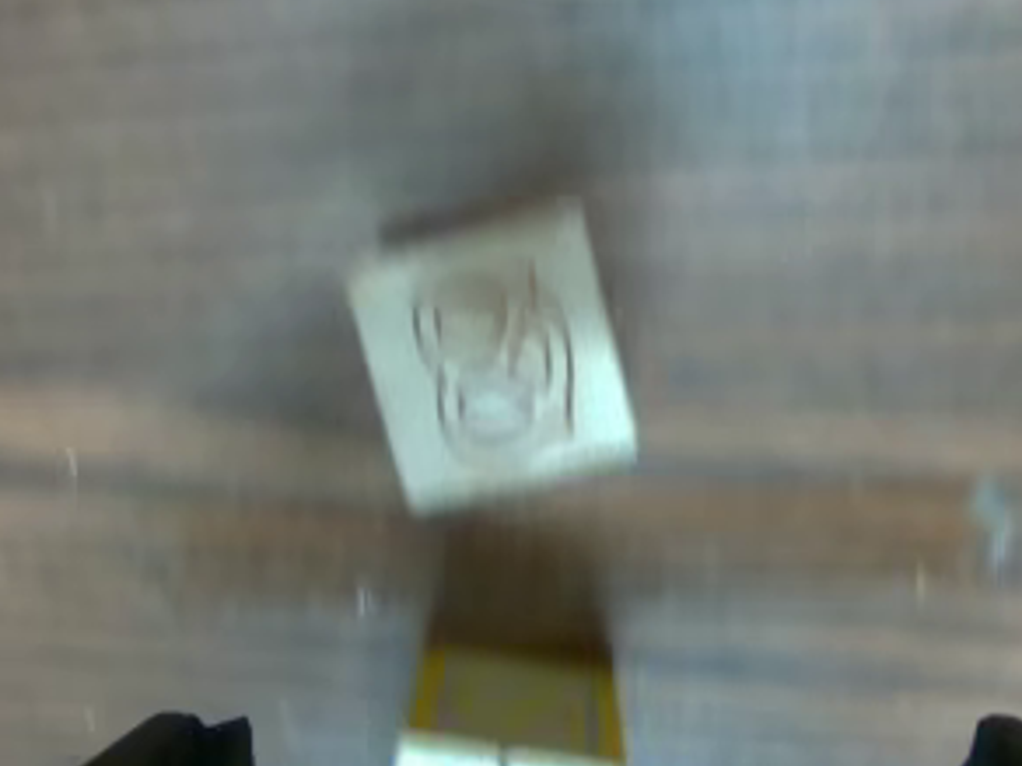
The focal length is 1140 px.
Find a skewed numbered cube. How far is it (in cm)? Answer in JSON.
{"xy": [481, 323], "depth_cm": 13.3}
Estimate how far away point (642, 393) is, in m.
0.167
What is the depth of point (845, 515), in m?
0.171
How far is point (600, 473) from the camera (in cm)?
17.0
